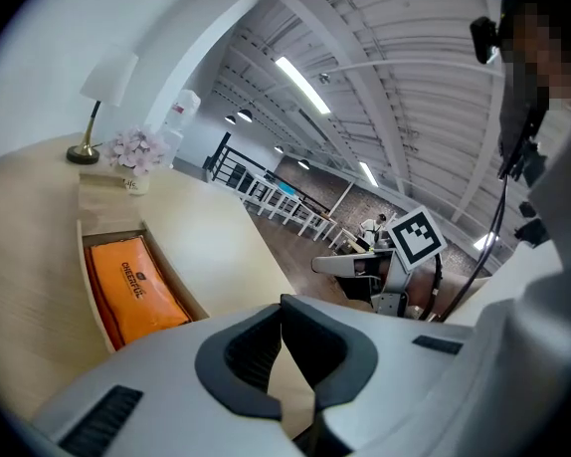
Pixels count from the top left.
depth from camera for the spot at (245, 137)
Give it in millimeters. About 4876 millimeters.
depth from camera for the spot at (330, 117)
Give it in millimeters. About 3729 millimeters.
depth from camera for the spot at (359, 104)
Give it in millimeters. About 2648 millimeters.
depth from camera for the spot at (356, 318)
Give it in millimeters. About 71 millimeters.
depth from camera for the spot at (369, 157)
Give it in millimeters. About 4408 millimeters.
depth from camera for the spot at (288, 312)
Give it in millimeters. About 94 millimeters.
